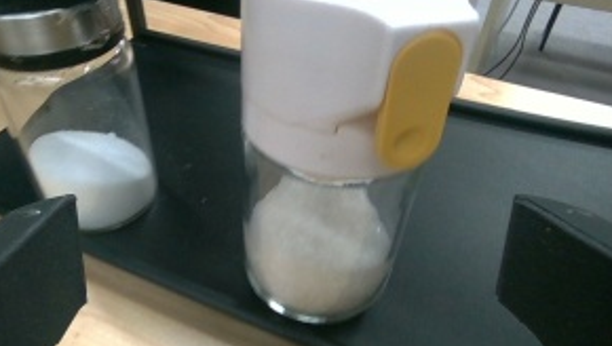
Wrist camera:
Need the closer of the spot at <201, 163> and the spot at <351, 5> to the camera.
spot at <351, 5>
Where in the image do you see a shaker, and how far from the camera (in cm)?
<334, 129>, 11.4 cm
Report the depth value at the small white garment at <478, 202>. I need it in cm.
Small white garment not visible
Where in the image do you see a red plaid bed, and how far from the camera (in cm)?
Red plaid bed not found
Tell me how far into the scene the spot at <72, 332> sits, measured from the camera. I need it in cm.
18.4
